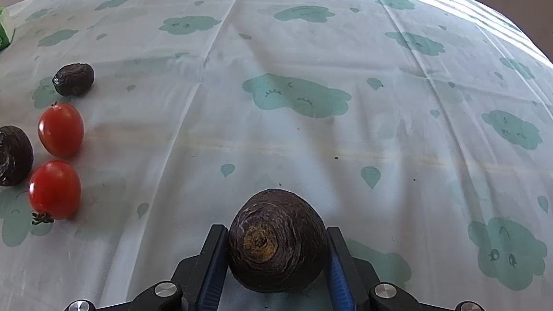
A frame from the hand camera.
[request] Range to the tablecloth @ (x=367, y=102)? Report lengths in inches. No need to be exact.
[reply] 8 inches
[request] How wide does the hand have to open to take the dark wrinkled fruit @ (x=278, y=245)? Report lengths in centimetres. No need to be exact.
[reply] 4 centimetres
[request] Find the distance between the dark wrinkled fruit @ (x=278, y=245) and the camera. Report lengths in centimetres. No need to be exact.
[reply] 10 centimetres
